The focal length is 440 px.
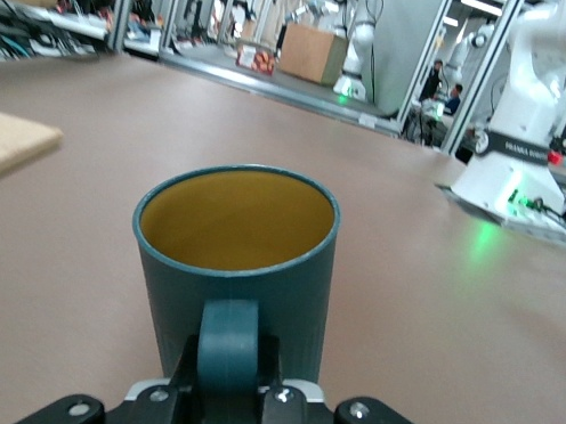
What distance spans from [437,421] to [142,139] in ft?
1.662

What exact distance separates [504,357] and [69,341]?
33.2 cm

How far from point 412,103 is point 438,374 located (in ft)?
6.419

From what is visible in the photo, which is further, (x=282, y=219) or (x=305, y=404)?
(x=282, y=219)

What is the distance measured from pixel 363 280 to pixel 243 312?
12.13 inches

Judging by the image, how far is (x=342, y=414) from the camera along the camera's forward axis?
111 mm

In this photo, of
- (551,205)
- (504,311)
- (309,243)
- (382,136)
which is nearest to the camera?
(309,243)

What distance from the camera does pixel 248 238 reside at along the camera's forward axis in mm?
196

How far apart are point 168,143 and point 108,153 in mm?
129

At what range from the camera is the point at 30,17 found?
112.6 cm

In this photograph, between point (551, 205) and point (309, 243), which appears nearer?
point (309, 243)

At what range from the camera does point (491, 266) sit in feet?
1.911

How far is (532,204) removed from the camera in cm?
84.3

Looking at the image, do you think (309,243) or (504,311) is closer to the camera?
(309,243)

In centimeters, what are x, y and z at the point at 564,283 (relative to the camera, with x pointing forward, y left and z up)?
(60.5, -37.1, -9.4)

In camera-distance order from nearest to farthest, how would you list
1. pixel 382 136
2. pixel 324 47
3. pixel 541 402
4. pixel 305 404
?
pixel 305 404 → pixel 541 402 → pixel 382 136 → pixel 324 47

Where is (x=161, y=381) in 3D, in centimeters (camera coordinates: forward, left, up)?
(13.5, 3.7, -5.2)

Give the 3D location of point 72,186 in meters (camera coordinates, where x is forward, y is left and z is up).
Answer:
(0.414, 0.203, 0.025)

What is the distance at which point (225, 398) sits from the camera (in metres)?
0.123

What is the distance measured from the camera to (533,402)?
32.8 centimetres

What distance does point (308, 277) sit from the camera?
14.5cm

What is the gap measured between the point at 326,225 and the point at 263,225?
1.31 inches

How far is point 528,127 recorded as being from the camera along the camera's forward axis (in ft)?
2.660
